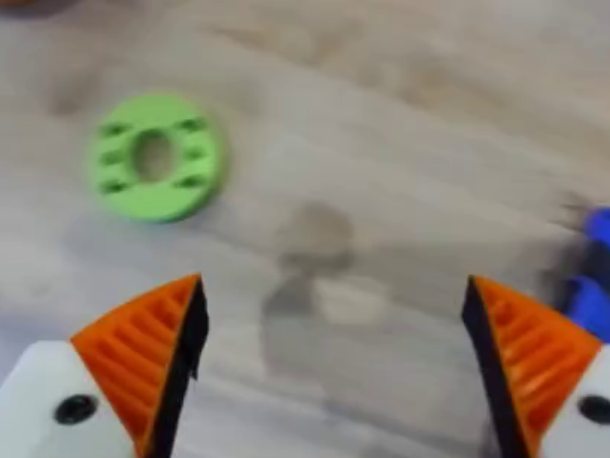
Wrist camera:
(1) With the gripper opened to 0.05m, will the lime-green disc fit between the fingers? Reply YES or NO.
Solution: NO
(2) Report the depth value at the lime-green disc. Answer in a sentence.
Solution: The lime-green disc sits about 0.374m away.
